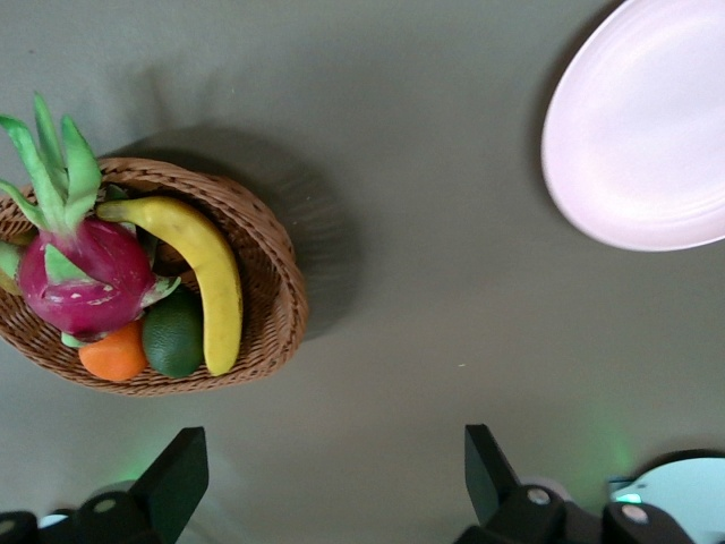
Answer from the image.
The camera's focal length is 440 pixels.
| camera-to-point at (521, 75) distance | 12.4 inches |
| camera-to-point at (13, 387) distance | 24.5 inches |
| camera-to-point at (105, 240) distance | 13.9 inches |
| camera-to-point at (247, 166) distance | 15.1 inches |
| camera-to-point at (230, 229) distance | 15.9 inches |
